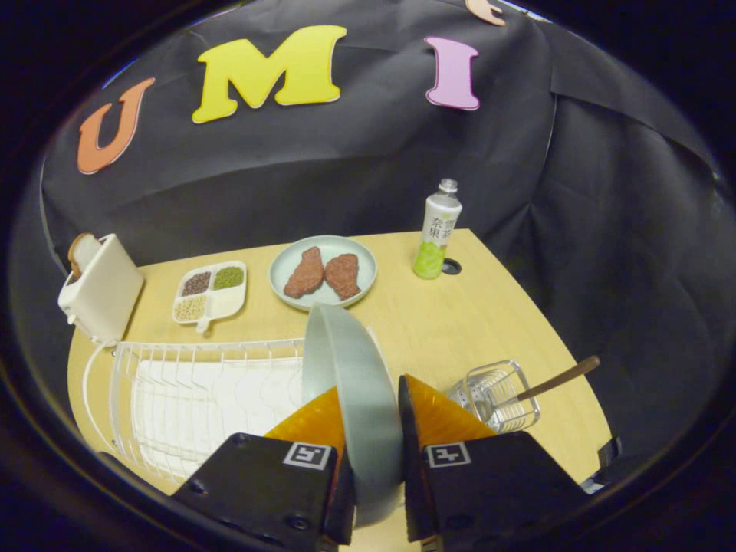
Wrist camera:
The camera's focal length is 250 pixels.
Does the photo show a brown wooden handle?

Yes

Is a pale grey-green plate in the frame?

Yes

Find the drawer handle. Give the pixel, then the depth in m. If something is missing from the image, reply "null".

null

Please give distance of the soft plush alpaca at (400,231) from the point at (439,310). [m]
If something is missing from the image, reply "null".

null

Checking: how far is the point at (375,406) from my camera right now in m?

0.090 m

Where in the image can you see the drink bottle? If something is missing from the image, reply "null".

(438,230)

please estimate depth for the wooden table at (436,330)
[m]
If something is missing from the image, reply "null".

0.383 m

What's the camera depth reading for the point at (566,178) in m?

0.568 m

